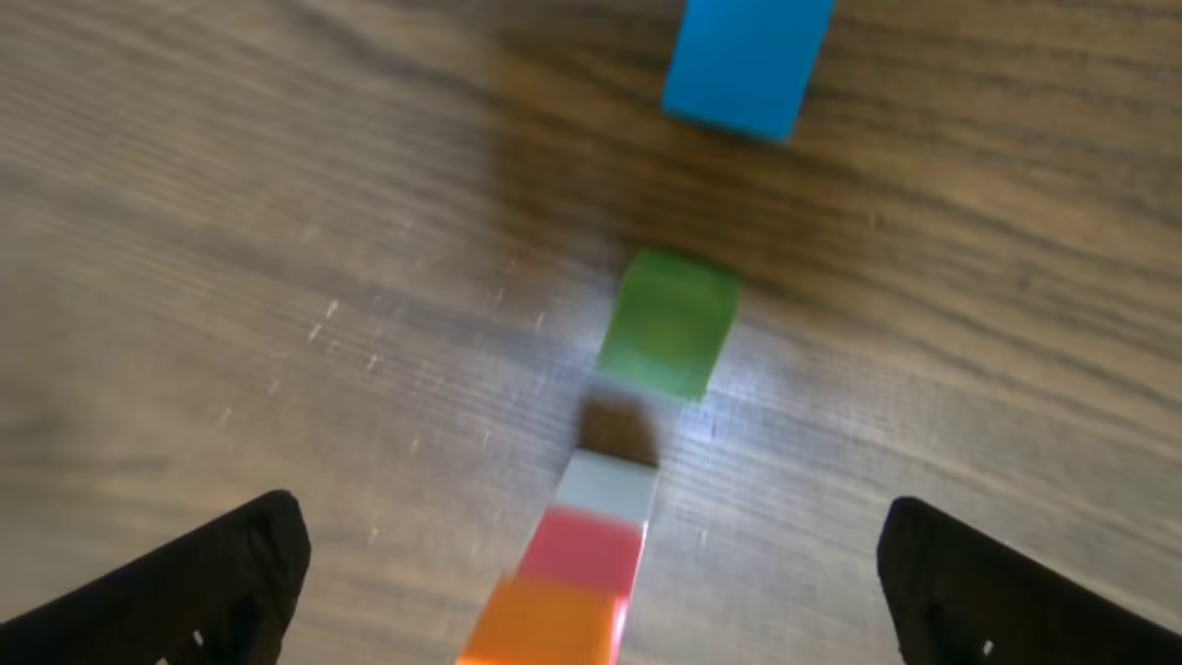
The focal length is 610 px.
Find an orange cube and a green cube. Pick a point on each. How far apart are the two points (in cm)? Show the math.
Orange cube: at (551, 627), depth ~ 12.0 cm
Green cube: at (669, 324), depth ~ 13.4 cm
Offset across the image ~ 6.5 cm
Depth offset = 13.4 - 12.0 = 1.4 cm
Straight-line distance = sqrt(offset across the image**2 + depth offset**2) = sqrt(6.5**2 + 1.4**2) = 6.6 cm
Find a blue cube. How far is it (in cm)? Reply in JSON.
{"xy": [750, 67], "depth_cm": 11.5}
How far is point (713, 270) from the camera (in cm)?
15.2
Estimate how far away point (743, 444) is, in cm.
16.7
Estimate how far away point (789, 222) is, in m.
0.147
